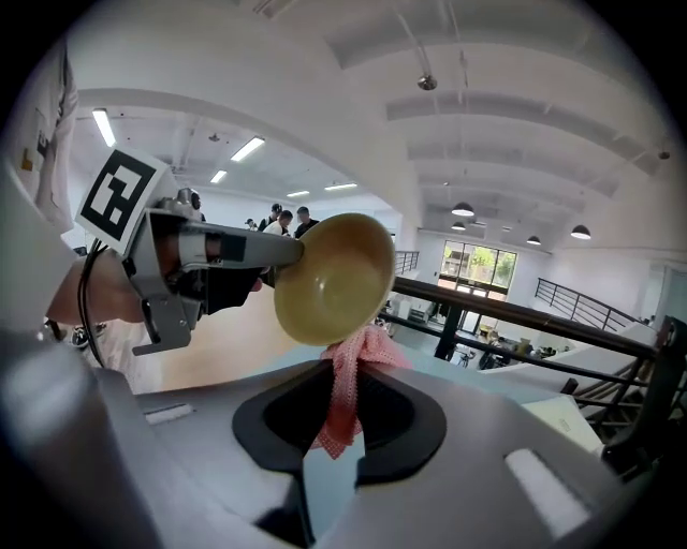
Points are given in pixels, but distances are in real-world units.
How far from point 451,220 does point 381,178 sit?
5021 mm

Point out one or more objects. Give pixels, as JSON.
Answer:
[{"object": "yellowish bowl", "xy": [332, 277]}, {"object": "pink cloth", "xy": [359, 347]}]

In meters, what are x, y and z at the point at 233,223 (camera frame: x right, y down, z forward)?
(-4.642, -2.433, 6.062)

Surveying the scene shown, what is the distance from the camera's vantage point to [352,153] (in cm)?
208.5

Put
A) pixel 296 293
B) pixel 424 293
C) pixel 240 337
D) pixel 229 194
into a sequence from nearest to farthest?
pixel 296 293 → pixel 240 337 → pixel 424 293 → pixel 229 194

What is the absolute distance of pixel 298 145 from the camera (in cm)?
148.9

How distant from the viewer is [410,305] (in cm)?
849.6

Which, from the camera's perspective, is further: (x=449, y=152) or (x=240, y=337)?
(x=449, y=152)

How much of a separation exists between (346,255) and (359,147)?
9.429 ft

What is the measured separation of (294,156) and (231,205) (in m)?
3.587

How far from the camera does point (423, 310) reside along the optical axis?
324.01 inches

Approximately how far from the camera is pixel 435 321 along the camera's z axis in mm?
8055

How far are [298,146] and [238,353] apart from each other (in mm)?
2040

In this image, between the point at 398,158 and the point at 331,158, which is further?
the point at 398,158

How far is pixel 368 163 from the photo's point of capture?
2491mm

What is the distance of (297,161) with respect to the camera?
15.607ft

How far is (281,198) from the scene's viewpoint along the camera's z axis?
7087mm

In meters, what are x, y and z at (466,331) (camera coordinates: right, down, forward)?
(6.404, 2.665, 6.942)
